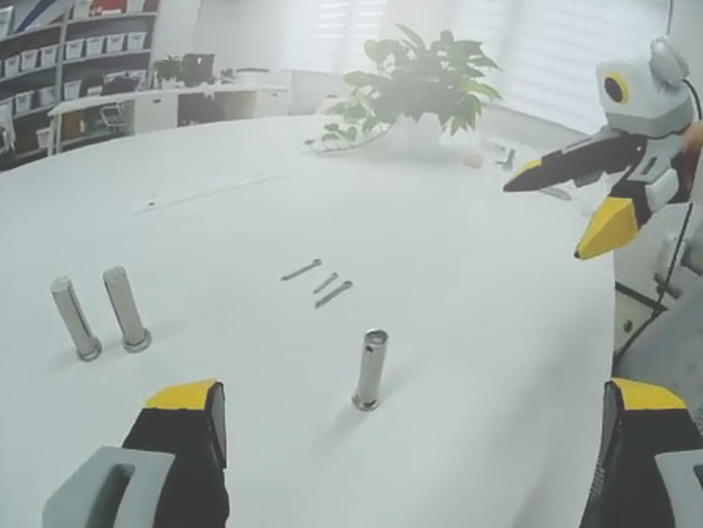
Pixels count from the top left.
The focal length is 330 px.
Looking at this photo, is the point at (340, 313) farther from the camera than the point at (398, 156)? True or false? false
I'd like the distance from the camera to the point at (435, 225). 48.0 cm
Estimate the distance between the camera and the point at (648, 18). 100.8 cm
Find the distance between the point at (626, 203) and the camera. 14.4 cm
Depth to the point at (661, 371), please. 18.3 cm
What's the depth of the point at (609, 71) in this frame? 16.3 cm
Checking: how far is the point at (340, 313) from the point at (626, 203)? 24.0 cm
